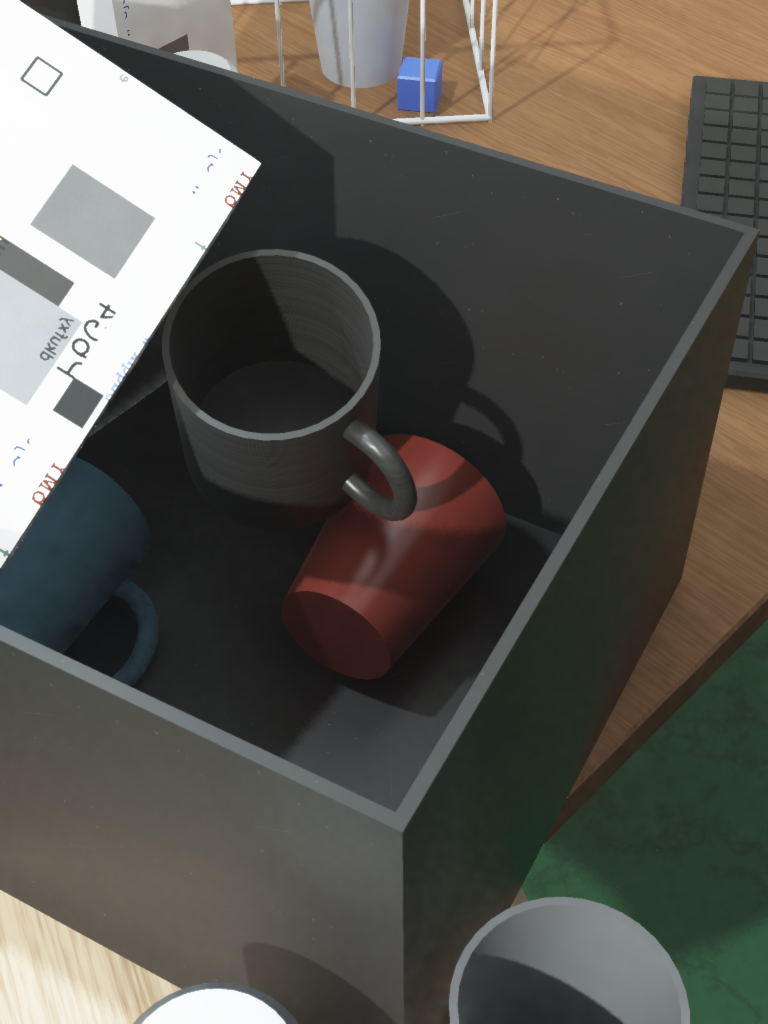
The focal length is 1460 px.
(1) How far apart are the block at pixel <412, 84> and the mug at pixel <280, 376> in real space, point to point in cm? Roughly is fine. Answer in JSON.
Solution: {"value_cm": 38}
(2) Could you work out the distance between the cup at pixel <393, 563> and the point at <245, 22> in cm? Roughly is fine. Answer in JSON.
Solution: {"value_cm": 60}
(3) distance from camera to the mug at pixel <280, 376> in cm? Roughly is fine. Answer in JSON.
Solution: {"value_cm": 70}
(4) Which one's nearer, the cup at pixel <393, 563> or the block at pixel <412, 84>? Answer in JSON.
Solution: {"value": "cup"}
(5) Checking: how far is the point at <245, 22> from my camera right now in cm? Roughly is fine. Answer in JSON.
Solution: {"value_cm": 110}
